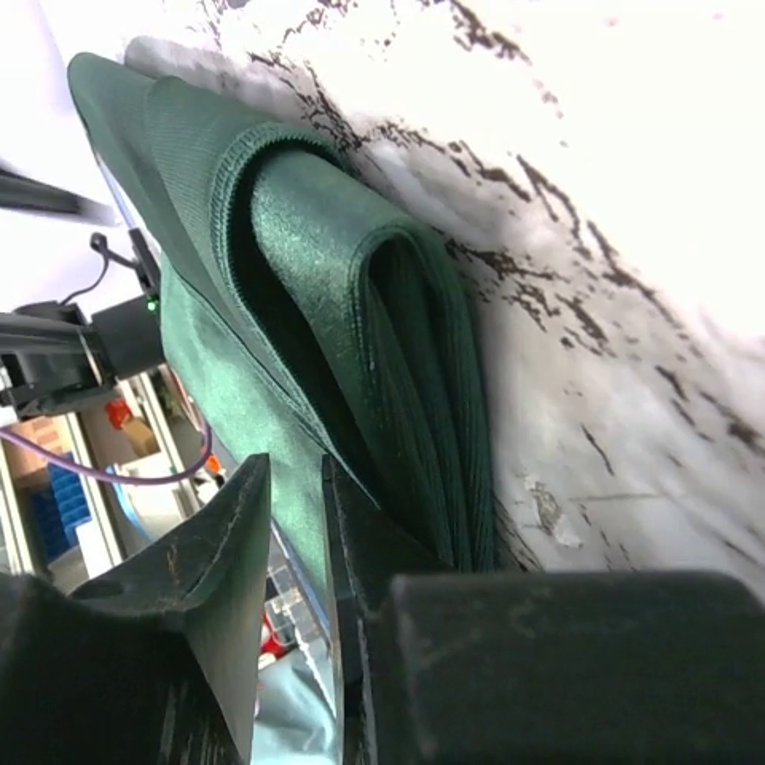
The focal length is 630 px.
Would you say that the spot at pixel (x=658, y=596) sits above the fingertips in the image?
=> no
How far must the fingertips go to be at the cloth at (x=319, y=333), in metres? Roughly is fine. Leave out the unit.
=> 0.07
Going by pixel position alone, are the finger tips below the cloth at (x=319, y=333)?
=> yes
